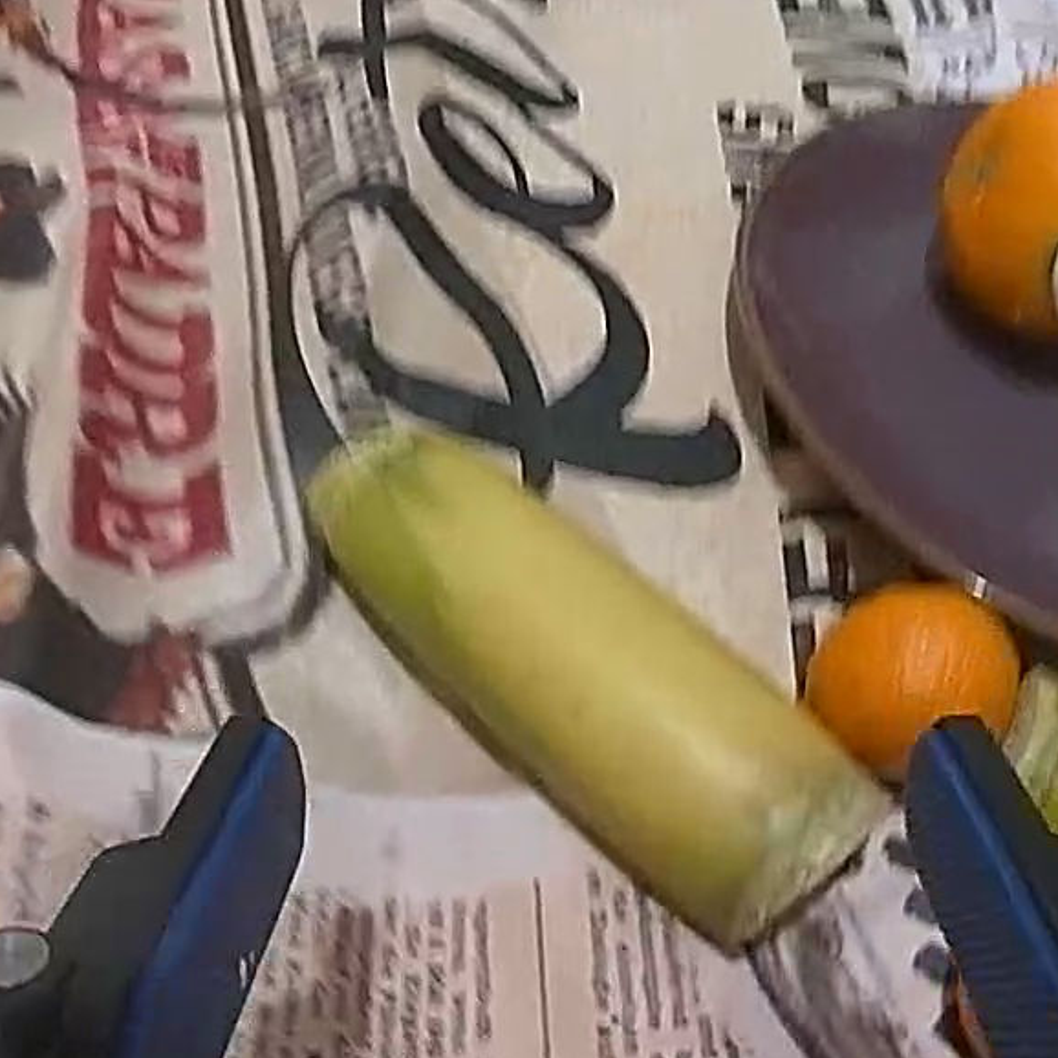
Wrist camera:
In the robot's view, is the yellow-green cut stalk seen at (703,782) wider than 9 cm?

no

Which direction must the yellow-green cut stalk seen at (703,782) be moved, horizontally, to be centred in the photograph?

left

